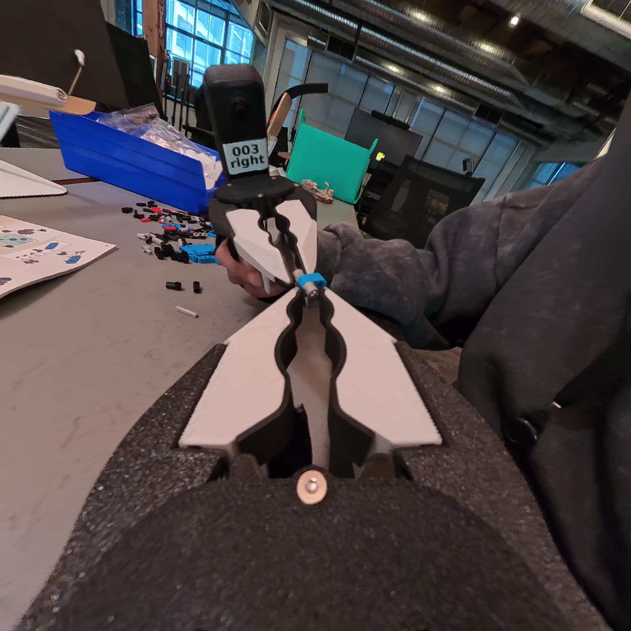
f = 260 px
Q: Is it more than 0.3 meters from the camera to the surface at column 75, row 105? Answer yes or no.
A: yes
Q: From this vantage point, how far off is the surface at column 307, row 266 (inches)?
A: 6.9 inches
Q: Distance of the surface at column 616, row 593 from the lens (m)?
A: 0.203 meters
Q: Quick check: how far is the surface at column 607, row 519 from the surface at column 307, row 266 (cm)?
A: 32.3 centimeters
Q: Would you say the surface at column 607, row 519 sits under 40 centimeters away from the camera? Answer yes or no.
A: yes
